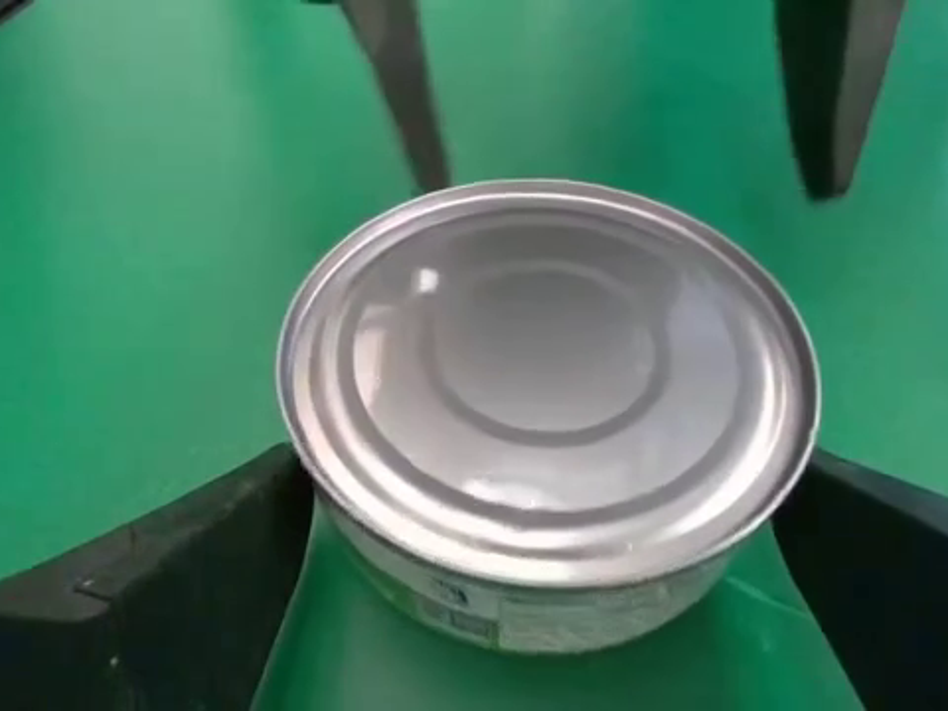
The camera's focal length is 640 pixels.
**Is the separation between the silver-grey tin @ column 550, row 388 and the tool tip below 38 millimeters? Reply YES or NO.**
YES

